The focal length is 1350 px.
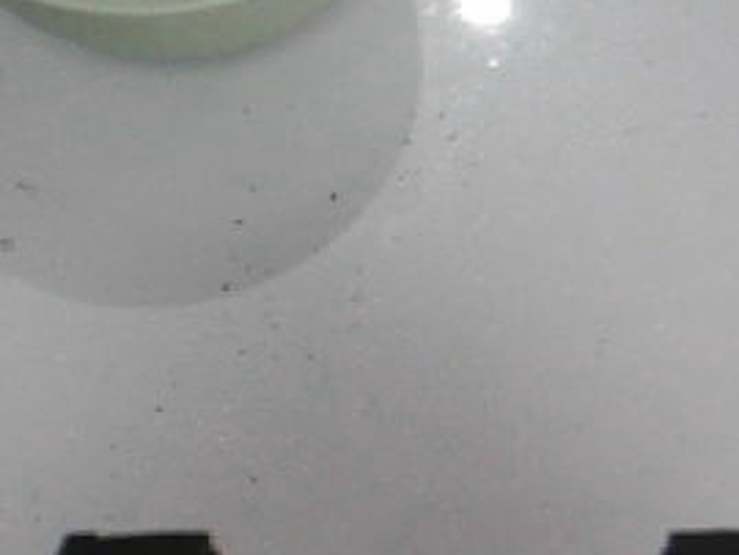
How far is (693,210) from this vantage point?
1.116ft

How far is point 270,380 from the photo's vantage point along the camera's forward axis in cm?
32.6

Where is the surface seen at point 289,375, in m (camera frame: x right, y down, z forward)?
(-0.019, 0.024, 0.326)

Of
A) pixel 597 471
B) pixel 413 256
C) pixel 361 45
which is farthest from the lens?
pixel 361 45

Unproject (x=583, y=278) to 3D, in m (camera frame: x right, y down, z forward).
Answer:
(0.053, 0.000, 0.334)

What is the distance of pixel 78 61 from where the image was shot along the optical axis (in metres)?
0.358

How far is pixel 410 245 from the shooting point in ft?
1.109

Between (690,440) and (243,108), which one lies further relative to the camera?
(243,108)

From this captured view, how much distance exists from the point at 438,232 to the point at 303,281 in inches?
1.42

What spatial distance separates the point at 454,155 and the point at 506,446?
0.254 ft

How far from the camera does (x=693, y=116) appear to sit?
0.349 meters

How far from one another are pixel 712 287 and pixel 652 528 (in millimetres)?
63

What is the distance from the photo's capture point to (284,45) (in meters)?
0.359

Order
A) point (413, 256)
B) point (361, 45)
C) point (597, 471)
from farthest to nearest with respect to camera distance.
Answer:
point (361, 45) > point (413, 256) > point (597, 471)

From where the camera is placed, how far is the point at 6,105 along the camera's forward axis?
35.4cm

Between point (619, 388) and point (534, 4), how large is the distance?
10.9 centimetres

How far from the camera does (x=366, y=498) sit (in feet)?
1.034

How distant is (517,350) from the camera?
0.328 meters

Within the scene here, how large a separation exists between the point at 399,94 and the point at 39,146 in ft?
0.307

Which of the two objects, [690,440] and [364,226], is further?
[364,226]

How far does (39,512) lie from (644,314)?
0.151m

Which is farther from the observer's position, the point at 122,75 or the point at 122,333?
the point at 122,75

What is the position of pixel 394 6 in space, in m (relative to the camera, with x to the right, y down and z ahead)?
(0.007, -0.073, 0.363)
